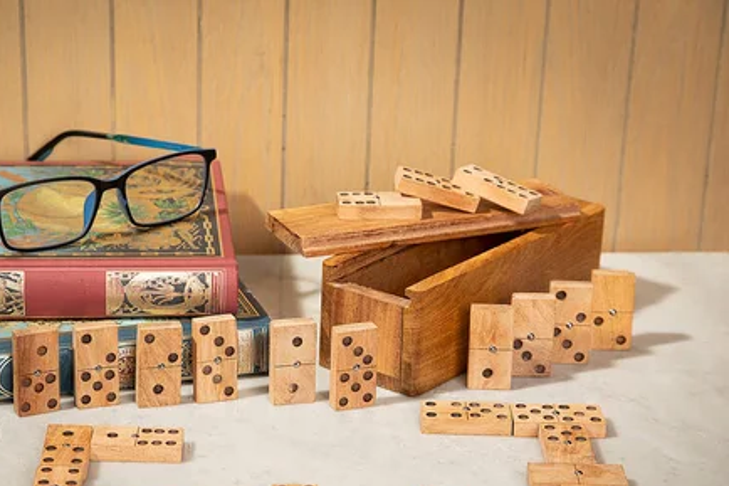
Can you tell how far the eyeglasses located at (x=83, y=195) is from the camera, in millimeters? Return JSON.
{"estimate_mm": 1289}

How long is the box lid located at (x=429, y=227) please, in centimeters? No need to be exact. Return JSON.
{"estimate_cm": 16}

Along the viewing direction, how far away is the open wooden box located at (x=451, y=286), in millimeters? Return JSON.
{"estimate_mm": 1176}

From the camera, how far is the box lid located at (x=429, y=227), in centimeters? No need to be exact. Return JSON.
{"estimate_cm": 122}

